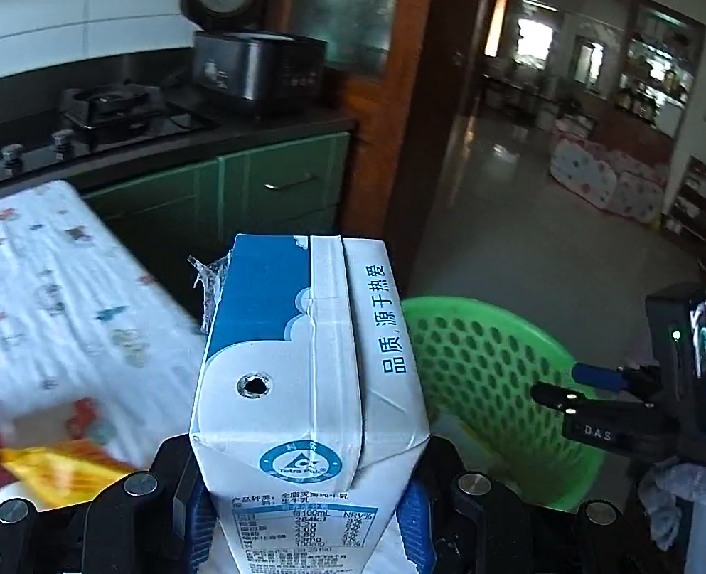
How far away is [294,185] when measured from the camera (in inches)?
40.12

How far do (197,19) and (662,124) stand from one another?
446.2 cm

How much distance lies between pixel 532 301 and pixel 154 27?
1866mm

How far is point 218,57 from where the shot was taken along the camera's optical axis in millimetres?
861

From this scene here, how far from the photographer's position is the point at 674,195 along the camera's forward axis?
3094 mm

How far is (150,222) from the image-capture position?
0.76 m

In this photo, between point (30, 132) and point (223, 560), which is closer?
point (223, 560)

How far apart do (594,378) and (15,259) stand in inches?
23.29

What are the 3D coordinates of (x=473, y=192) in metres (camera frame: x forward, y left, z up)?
(2.893, -0.832, 0.644)

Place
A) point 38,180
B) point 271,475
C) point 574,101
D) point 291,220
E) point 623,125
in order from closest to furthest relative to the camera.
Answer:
point 271,475 → point 38,180 → point 291,220 → point 623,125 → point 574,101

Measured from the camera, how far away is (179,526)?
0.07m

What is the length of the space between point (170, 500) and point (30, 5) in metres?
1.20

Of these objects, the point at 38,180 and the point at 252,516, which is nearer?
the point at 252,516

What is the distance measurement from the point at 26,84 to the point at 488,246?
2.16m

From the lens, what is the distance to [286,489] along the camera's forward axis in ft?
0.26

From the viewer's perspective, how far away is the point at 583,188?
331.6 cm

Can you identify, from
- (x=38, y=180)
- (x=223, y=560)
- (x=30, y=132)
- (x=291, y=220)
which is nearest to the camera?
(x=223, y=560)

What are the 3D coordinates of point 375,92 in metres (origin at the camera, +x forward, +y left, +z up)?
(1.031, -0.065, 0.489)

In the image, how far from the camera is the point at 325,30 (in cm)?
110.9

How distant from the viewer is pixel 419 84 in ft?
3.20

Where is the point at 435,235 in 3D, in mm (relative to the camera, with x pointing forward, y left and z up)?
(2270, -435, 271)

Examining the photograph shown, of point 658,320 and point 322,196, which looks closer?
point 658,320

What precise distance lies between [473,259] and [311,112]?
133.3 centimetres
